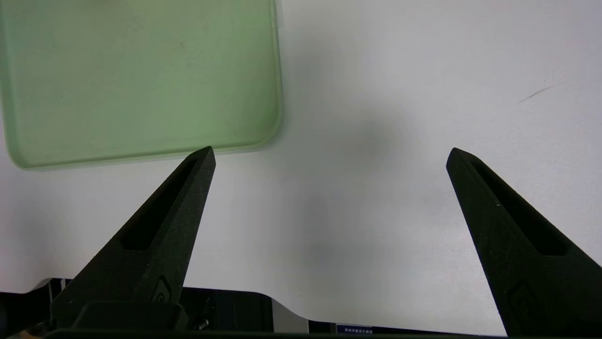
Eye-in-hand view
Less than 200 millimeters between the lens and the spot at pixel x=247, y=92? no
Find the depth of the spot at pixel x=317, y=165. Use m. 0.280 meters
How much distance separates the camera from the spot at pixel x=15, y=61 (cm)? 38.9 centimeters
